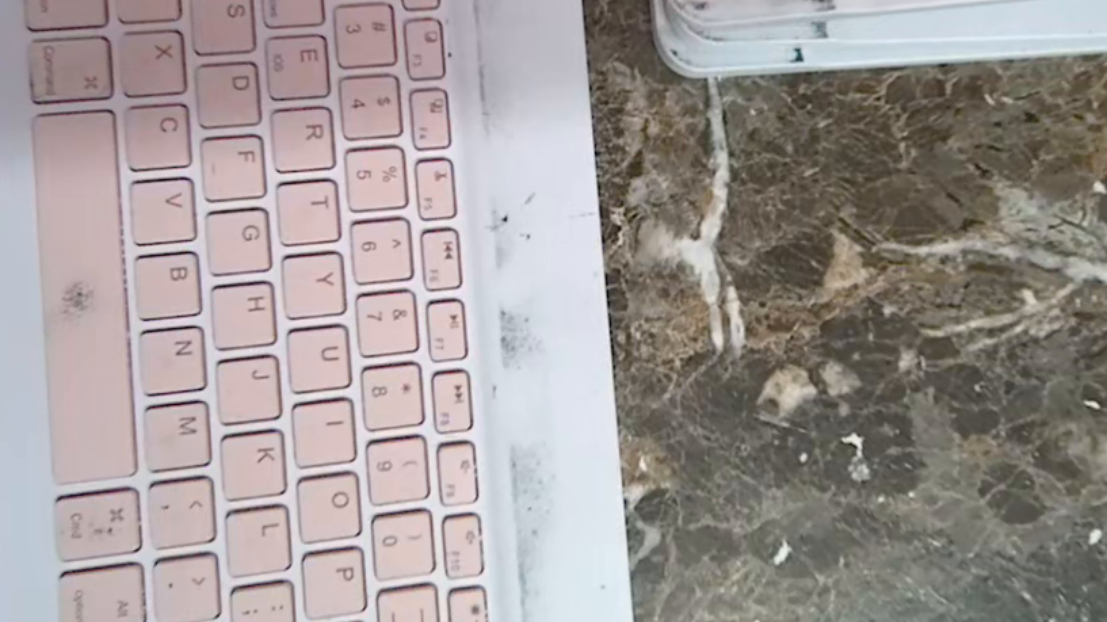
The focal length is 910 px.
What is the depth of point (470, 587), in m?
0.226
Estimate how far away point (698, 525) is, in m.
0.241
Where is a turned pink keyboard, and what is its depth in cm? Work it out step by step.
Pixel: (240, 64)
Edge pixels: (46, 346), (474, 323)
Apparent span = √((474 − 46)² + (346 − 323)²) = 429 px
True span ≈ 10.0 cm
Distance from the camera = focal length × true span / apparent span = 910 × 10.0 / 429 = 21.2 cm
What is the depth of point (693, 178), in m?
0.245
